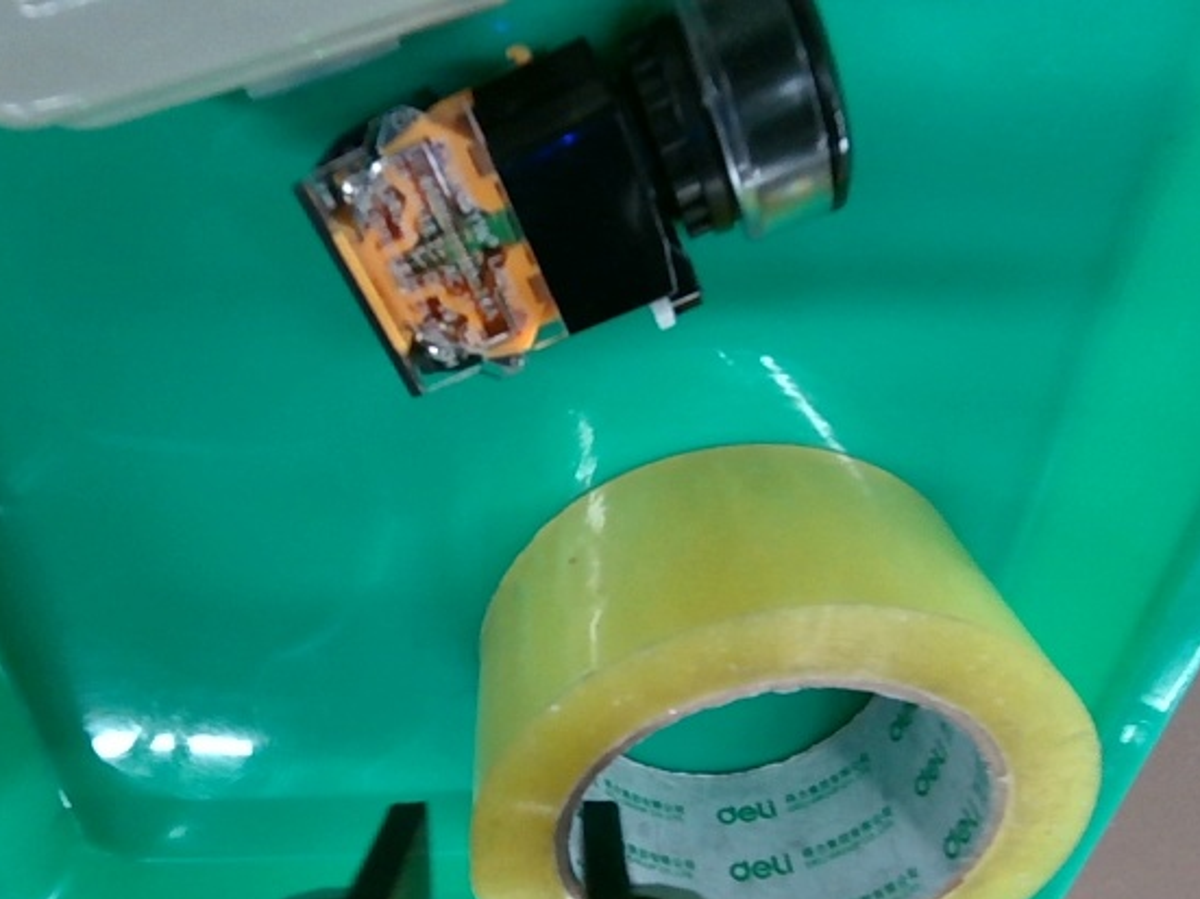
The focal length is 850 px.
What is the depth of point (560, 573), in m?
0.153
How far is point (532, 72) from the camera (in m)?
0.102
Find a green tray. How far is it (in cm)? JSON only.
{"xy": [181, 567], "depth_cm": 16.7}
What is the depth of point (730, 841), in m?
0.198
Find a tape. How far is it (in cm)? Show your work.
Pixel: (732, 575)
Opposite edges: (481, 714), (1080, 702)
Apparent size = sqrt((1080 - 481)^2 + (714 - 702)^2) = 599 px
Physical size: about 9.9 cm
Depth = focal length * physical size / apparent size = 850 * 9.9 / 599 = 14.0 cm
